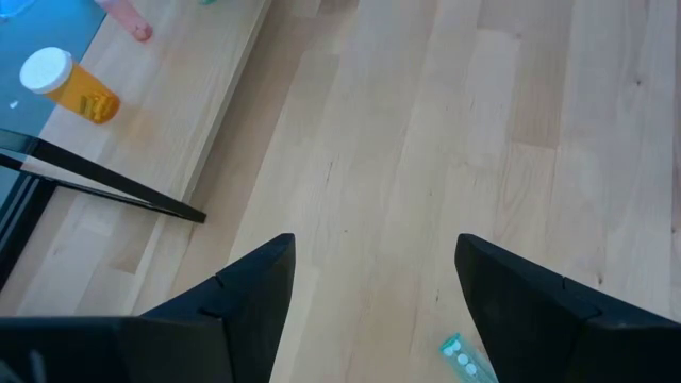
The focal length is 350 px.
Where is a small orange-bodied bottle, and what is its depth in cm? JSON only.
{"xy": [53, 76], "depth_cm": 30.1}
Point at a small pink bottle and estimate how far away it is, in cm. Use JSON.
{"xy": [135, 22], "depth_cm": 37.3}
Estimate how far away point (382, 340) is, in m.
0.296
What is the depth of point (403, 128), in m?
0.355
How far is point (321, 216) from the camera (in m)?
0.339
